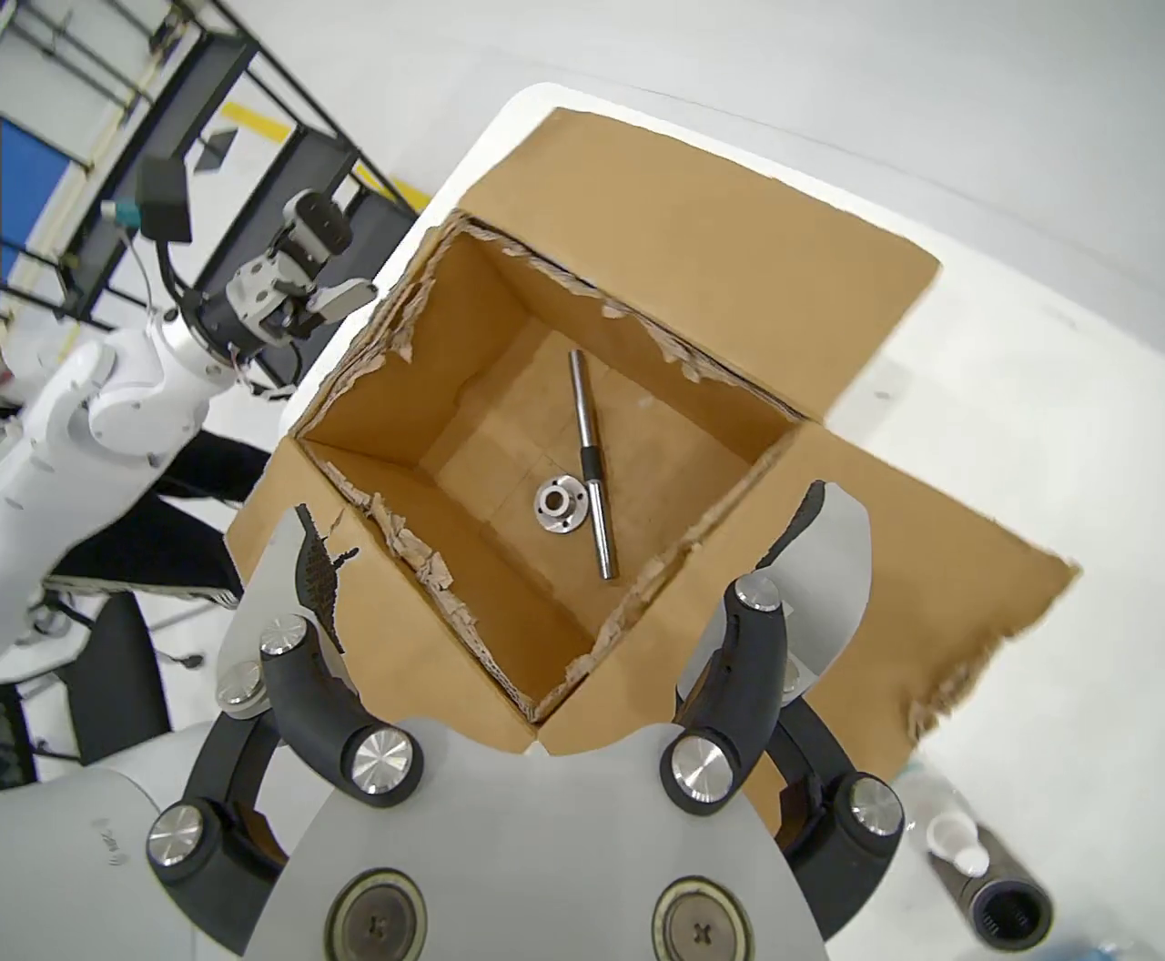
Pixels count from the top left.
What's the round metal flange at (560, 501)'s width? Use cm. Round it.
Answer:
Close to 5 centimeters.
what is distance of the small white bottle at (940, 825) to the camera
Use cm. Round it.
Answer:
Its depth is about 20 centimeters.
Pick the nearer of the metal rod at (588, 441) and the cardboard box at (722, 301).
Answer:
It looks like the cardboard box is nearer.
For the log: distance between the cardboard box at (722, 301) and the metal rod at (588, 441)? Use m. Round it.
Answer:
~0.19 meters
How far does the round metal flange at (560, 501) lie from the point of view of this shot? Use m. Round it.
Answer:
Roughly 0.43 meters.
